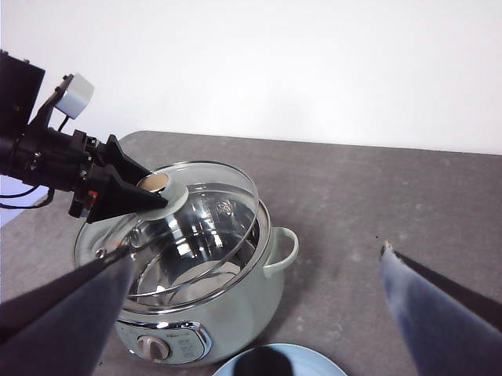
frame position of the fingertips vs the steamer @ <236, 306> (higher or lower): Higher.
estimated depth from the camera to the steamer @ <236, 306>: 41.1 cm.
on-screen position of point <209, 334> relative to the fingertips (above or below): Below.
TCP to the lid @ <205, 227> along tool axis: 38.6 cm.
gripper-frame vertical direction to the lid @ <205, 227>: Down.
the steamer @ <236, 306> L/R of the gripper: Left.
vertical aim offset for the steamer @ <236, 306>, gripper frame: 20.6 cm down.
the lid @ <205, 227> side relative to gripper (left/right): Left.
